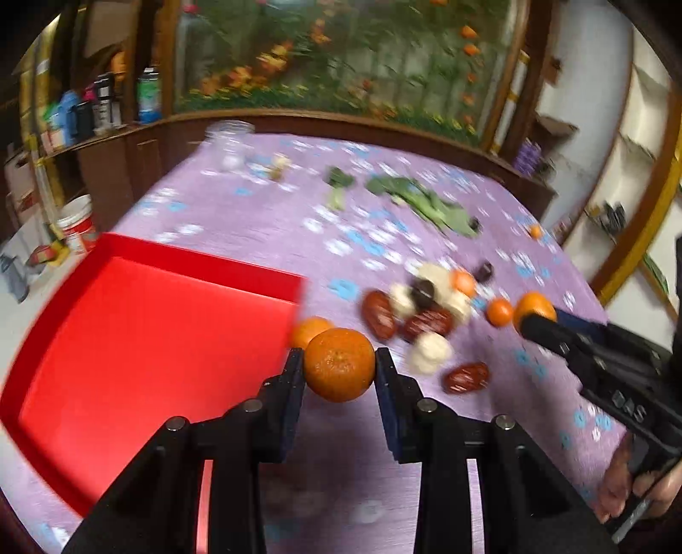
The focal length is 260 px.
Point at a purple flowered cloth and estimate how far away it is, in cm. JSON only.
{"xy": [264, 238], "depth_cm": 29.1}
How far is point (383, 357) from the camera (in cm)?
11.5
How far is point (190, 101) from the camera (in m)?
0.937
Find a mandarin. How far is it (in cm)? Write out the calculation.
Position in the image: (339, 365)
Edges: (304, 365), (374, 365)
Size in pixels = 374 - 304 = 70 px
True size ≈ 3.1 cm
Depth = focal length · true size / size in pixels = 260 · 3.1 / 70 = 11.5 cm
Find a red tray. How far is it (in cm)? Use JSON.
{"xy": [140, 340], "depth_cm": 16.7}
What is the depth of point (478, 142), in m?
1.215
